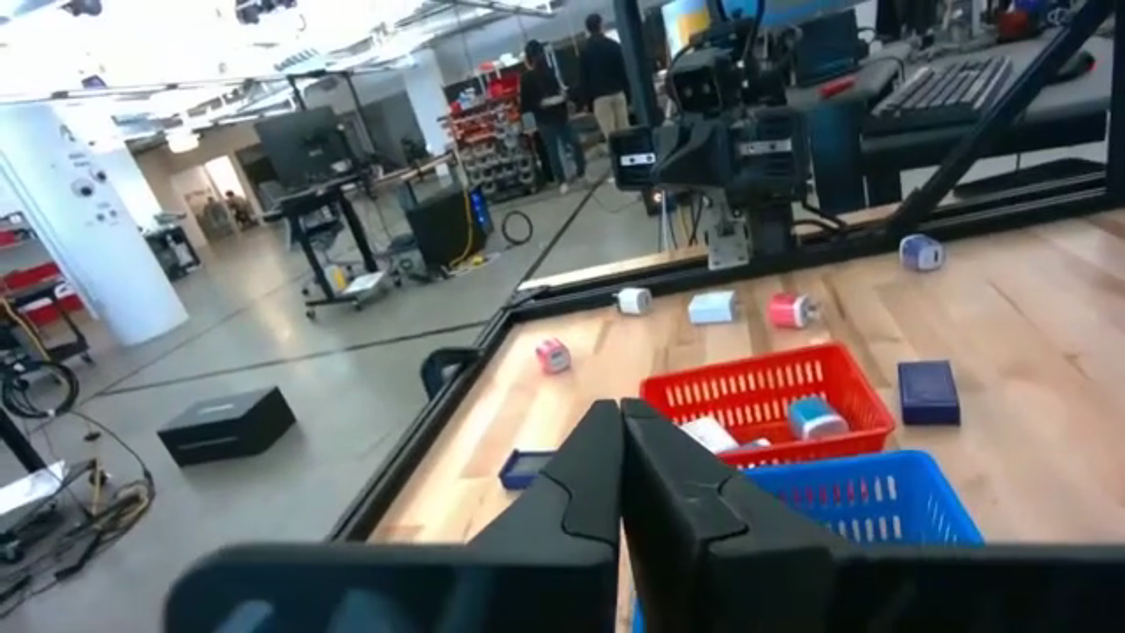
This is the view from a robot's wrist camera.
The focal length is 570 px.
Query: Quick one: depth of the red basket at 740,392? Report lengths in centimetres. Reply in plain English.
Result: Roughly 44.2 cm.
Query: I'd like the real length of the black block at 232,424, please. Report lengths in centimetres. Reply in plain English.
Result: Somewhere around 61.3 cm.
Query: From where the camera stands, is the blue basket at 881,498 or the black block at 232,424 closer? Reply in plain English.
Result: The blue basket is closer.
Query: Could you estimate how far the dark blue block at 927,387 is from the camera? Report lengths in centimetres. Reply in plain English.
Result: It's roughly 40.8 cm from the lens.
